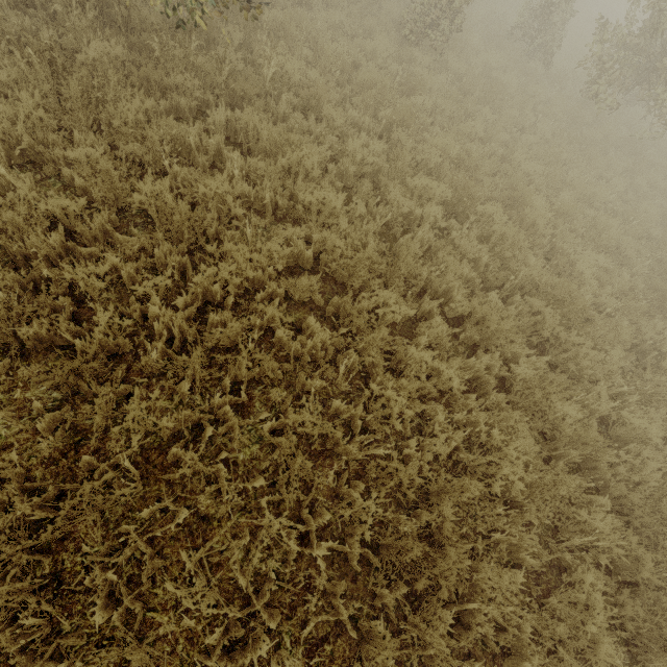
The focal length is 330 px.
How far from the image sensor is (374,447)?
3666 mm

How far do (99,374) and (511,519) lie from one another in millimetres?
4375

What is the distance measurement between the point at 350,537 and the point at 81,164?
5135 millimetres

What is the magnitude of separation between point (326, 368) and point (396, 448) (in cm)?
120

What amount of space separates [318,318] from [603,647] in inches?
161

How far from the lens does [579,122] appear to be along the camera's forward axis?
34.3ft

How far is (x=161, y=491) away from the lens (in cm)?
288

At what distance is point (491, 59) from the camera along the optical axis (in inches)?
397

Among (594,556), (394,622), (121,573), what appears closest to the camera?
(121,573)

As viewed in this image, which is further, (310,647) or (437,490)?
(437,490)

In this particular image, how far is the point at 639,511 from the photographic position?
12.7 ft

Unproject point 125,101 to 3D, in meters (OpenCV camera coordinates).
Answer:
(-2.73, -3.04, 4.38)

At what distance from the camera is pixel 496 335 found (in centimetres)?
457

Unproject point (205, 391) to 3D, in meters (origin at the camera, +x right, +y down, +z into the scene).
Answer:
(-1.30, 0.59, 3.40)

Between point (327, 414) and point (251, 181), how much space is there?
3.47 metres

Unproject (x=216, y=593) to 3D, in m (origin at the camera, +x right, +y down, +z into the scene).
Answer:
(-0.87, 1.93, 2.48)

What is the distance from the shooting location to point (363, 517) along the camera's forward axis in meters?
3.05

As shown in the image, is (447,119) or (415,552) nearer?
(415,552)

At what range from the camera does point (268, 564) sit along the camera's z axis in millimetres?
2764

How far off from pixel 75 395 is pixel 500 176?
821 cm

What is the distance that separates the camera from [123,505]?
275 centimetres

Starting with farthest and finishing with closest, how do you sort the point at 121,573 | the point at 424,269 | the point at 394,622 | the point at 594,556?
the point at 424,269 → the point at 594,556 → the point at 394,622 → the point at 121,573
